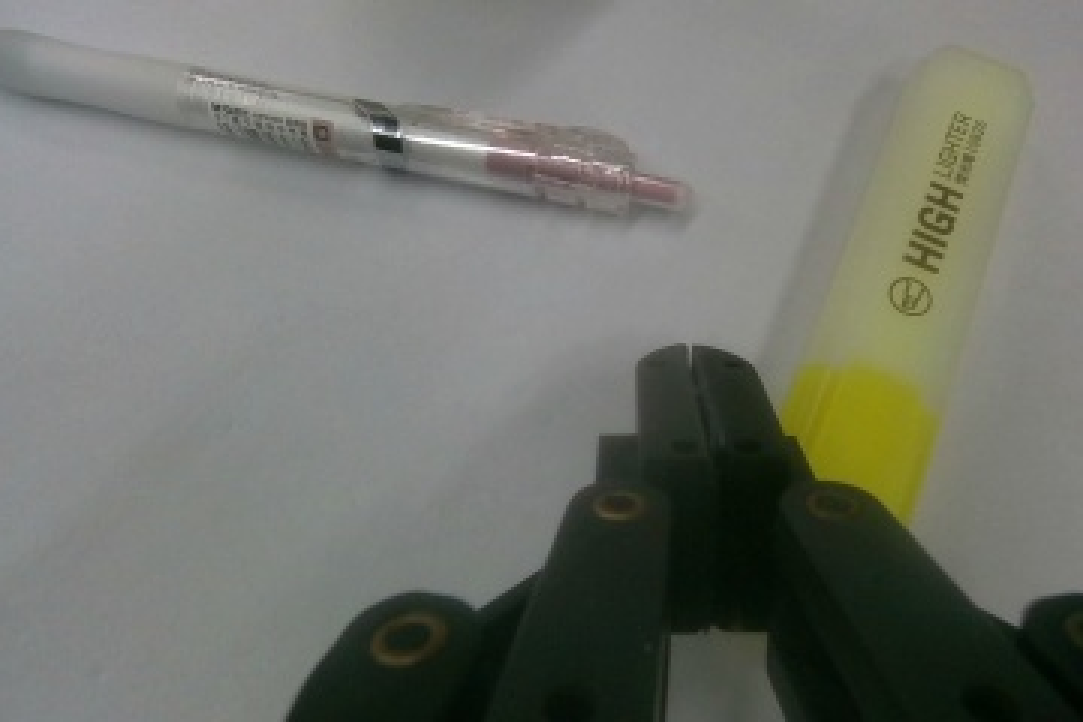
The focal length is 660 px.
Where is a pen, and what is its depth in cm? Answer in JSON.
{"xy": [558, 163], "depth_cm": 12.2}
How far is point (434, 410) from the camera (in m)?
0.112
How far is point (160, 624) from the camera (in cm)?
9.7
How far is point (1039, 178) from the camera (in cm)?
14.0
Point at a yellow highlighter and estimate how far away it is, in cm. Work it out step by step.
Position in the image: (876, 371)
Endpoints: (844, 255), (973, 298)
Size in the image = √((973 - 844)² + (298 - 255)²) = 136 px
Actual size ≈ 2.4 cm
Depth = focal length · actual size / size in the image = 660 · 2.4 / 136 = 11.6 cm
